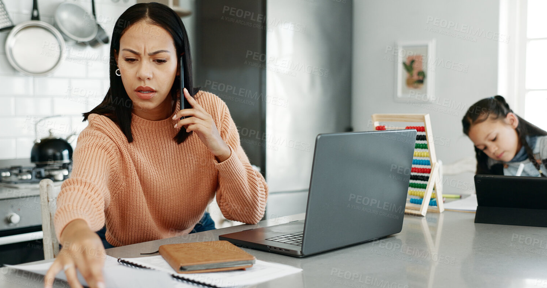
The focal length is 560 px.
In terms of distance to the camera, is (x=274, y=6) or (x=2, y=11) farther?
(x=274, y=6)

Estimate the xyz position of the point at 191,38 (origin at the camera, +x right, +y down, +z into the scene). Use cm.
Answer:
(-53, -68, 364)

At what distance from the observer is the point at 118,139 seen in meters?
1.48

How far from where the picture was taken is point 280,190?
3.39 meters

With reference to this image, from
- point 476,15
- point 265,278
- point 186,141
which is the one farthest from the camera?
point 476,15

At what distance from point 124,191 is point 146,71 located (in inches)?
13.5

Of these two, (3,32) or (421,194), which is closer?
(421,194)

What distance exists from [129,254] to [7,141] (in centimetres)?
198

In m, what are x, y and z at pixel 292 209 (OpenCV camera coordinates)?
(0.12, 0.40, 3.48)

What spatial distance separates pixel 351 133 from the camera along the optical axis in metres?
1.15

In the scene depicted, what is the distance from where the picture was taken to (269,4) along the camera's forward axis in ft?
10.6

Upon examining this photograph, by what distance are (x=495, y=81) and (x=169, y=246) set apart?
8.47 ft

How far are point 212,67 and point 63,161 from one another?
1.23 meters

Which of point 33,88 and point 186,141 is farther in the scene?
point 33,88

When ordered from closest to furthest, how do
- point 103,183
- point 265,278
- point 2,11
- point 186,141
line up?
1. point 265,278
2. point 103,183
3. point 186,141
4. point 2,11

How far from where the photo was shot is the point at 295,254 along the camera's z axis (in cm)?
116

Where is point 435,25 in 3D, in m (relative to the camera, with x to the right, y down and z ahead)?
(0.97, -0.71, 3.40)

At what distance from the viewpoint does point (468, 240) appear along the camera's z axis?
1.35 metres

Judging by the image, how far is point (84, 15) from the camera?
120 inches

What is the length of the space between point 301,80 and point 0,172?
1.75 metres

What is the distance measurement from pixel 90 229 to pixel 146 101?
52 cm

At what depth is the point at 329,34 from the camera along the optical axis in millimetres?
3608

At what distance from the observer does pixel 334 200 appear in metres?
1.17
